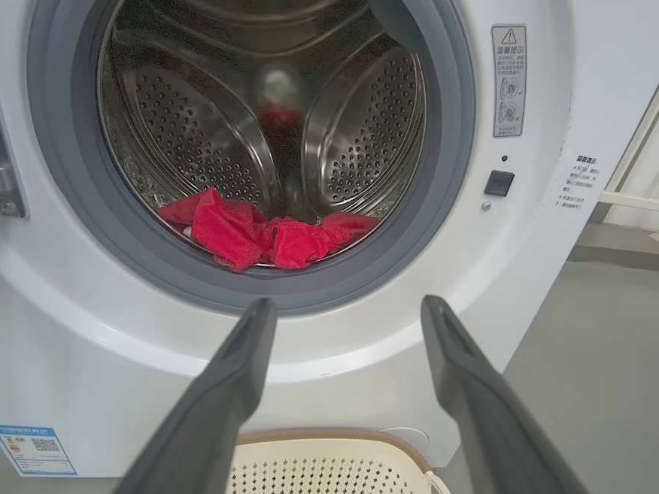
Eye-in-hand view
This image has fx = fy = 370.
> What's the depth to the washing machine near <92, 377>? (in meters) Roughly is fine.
0.36 m.
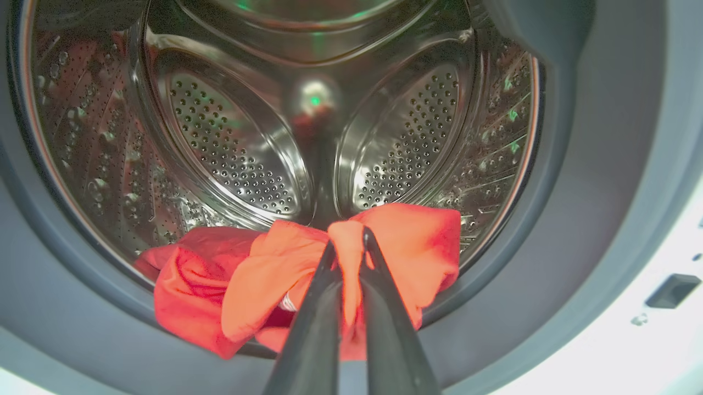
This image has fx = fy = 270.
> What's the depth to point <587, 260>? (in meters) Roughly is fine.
0.11 m.
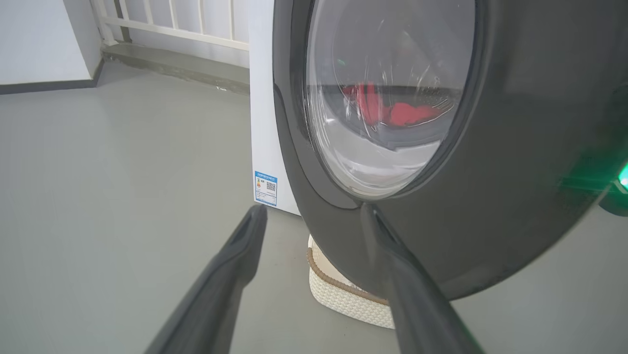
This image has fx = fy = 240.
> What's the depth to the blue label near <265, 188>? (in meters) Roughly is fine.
0.65 m.
